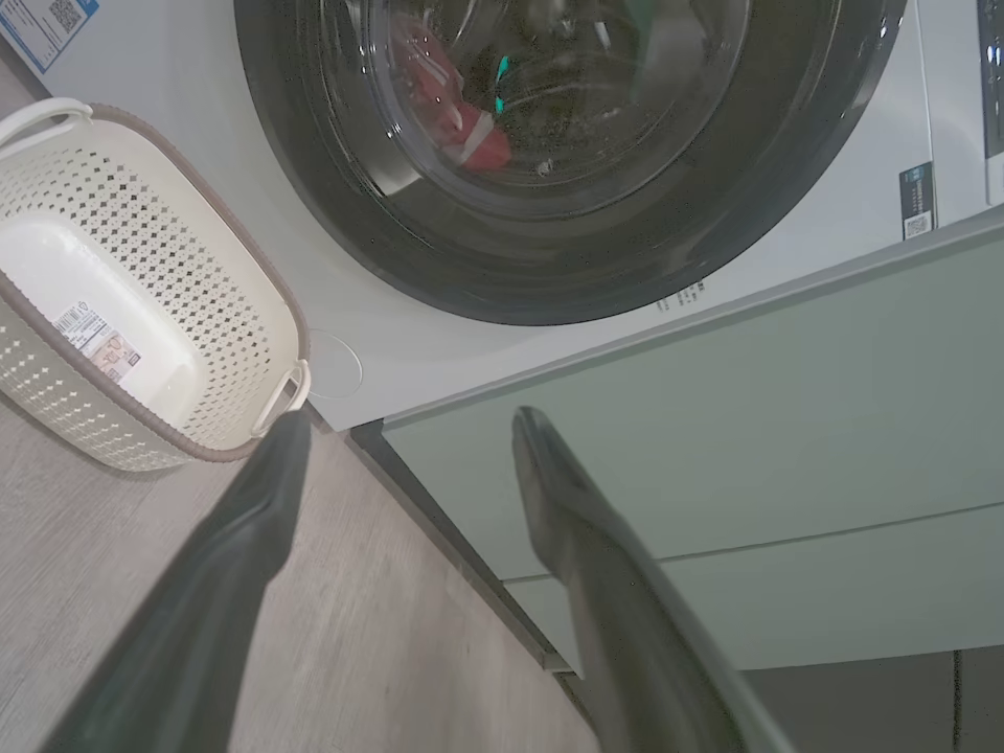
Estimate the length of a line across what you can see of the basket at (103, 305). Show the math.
Actual size ≈ 27.3 cm
Opposite edges: (9, 396), (218, 197)
Size in the image = √((218 − 9)² + (396 − 197)²) = 289 px
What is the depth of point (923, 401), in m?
0.579
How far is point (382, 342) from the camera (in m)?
0.660
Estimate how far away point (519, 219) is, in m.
0.530
